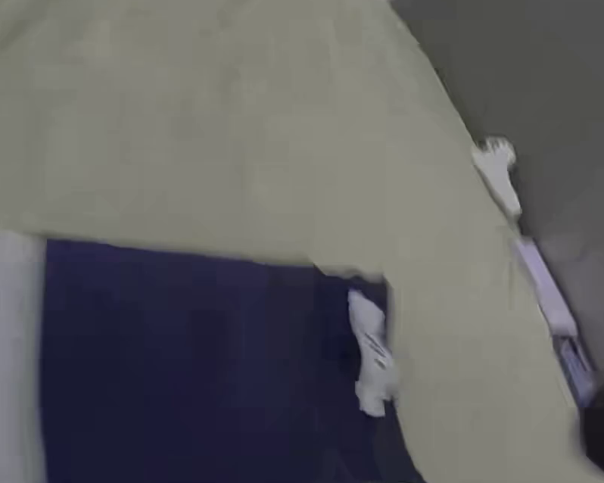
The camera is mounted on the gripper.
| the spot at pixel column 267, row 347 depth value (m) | 0.20 |
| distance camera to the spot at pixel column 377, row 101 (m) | 0.50 |
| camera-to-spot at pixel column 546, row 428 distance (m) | 0.33 |
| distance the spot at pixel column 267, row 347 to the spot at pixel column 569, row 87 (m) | 0.62 |
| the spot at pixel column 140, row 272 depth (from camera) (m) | 0.19 |
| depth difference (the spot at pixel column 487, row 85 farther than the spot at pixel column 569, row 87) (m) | 0.13 |
